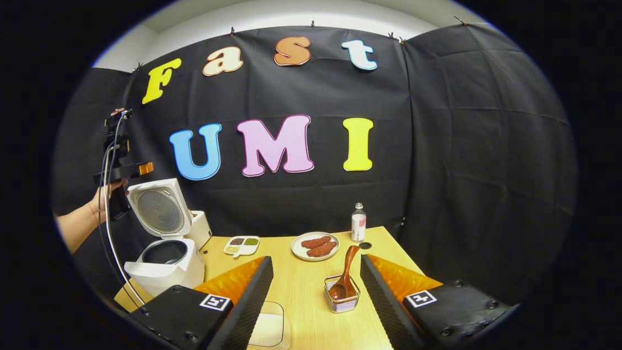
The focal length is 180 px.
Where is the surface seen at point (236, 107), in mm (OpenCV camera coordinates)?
(-373, -387, 774)

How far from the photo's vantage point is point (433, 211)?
30.44 inches

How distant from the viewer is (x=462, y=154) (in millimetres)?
601

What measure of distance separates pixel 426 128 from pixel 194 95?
4.254 ft

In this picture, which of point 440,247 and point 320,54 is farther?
point 320,54

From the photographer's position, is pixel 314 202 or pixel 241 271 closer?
pixel 241 271

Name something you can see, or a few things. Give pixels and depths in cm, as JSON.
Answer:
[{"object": "wooden spoon", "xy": [345, 275], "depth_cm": 37.6}, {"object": "chopstick holder", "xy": [342, 297], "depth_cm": 33.3}]

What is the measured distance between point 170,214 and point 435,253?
1262 millimetres

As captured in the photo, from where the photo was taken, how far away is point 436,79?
0.651 metres

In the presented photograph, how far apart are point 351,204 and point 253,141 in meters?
0.627

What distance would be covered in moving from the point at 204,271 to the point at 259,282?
23.24 inches

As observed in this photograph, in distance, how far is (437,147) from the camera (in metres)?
0.751

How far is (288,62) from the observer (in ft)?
2.522

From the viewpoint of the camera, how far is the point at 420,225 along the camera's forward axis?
0.850 meters

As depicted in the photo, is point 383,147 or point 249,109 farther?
point 383,147

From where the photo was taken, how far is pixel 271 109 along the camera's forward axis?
0.801 m

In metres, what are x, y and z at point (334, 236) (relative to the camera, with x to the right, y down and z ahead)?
(0.101, 0.305, 0.726)

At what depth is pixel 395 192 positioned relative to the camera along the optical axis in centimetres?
95.1
